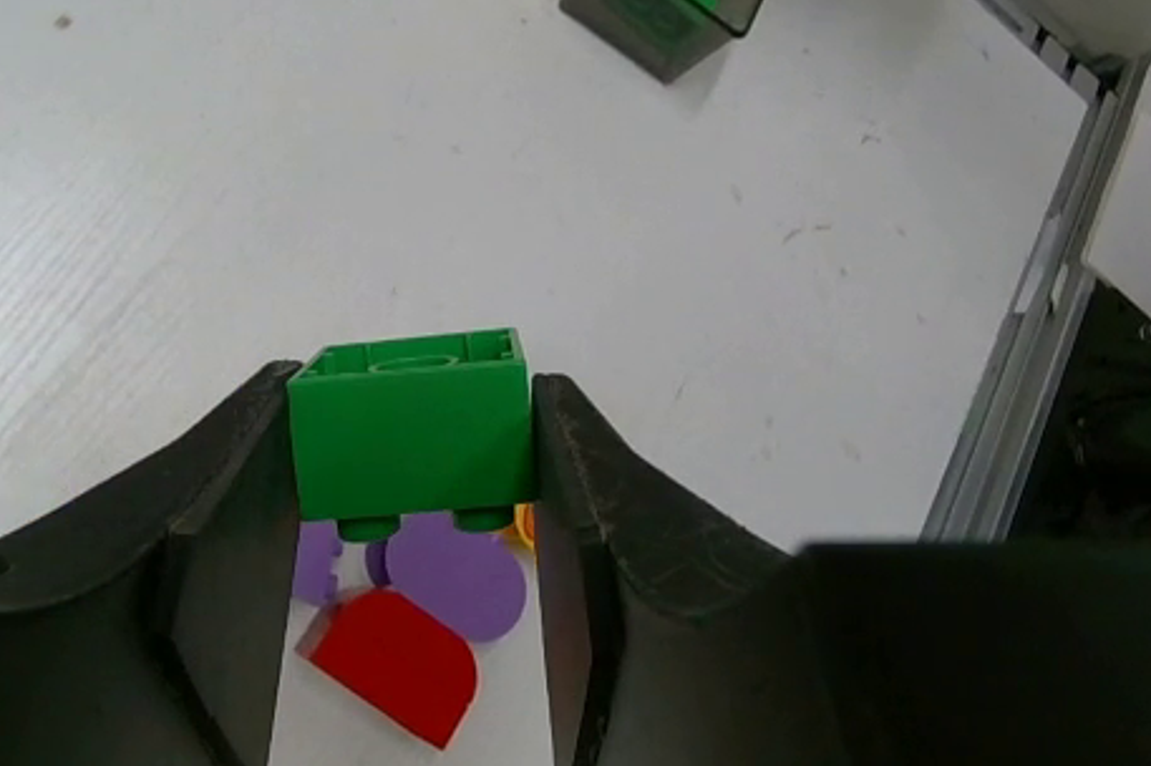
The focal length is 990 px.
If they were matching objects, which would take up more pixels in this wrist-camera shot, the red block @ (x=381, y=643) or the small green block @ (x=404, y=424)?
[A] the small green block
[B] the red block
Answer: A
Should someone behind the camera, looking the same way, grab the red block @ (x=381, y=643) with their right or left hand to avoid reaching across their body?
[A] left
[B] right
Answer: A
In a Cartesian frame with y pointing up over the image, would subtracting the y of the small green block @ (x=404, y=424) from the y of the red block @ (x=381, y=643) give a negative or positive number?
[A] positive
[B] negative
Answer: B
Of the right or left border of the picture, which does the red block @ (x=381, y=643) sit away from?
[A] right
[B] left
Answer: A
